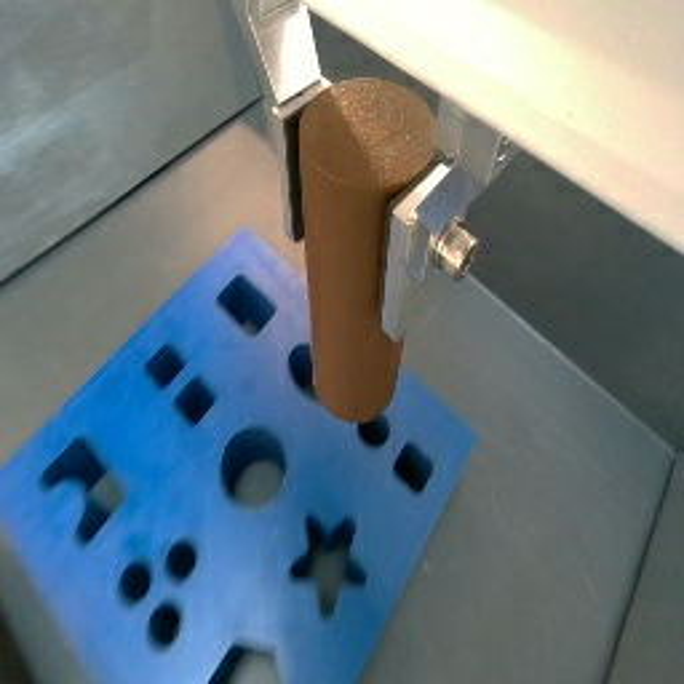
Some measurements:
Input: What's the range from the camera to point x=239, y=108?
Output: 19.5 in.
Input: What's the range from the camera to point x=276, y=70?
Output: 4.7 in.
Input: What's the range from the camera to point x=362, y=634?
Output: 9.2 in.
